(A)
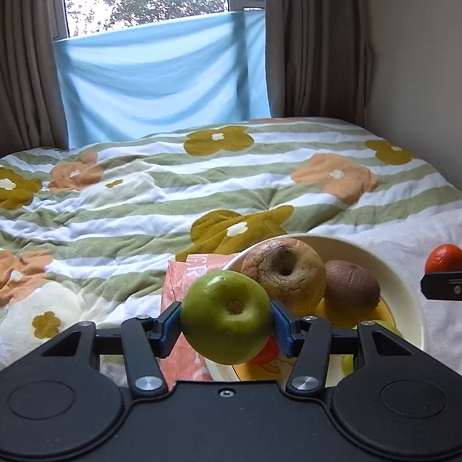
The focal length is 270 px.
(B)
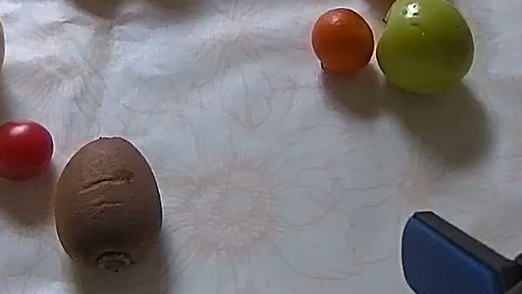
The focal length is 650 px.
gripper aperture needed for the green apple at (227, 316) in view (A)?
Roughly 48 mm.

